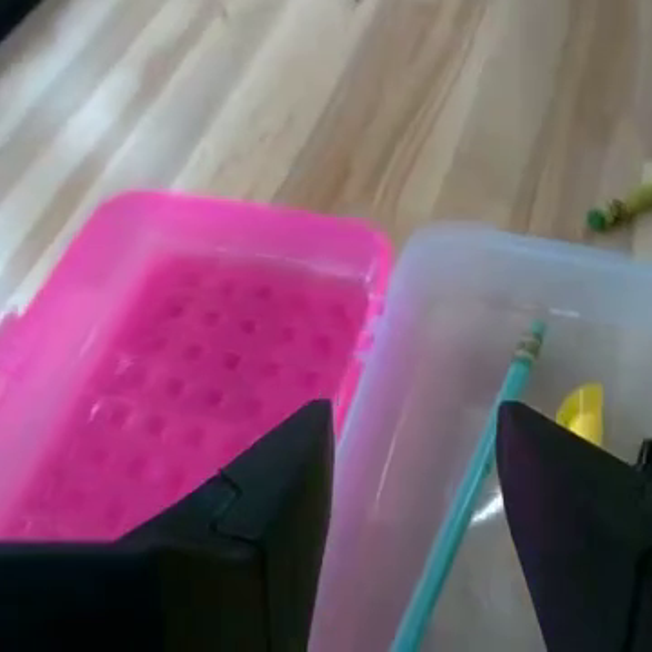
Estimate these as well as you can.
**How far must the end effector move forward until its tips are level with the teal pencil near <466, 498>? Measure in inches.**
About 3.0in.

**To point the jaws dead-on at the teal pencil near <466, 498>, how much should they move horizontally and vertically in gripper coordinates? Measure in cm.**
To center the teal pencil near <466, 498> on the tool axis, the gripper moves 2.3cm to the right and 7.0cm down.

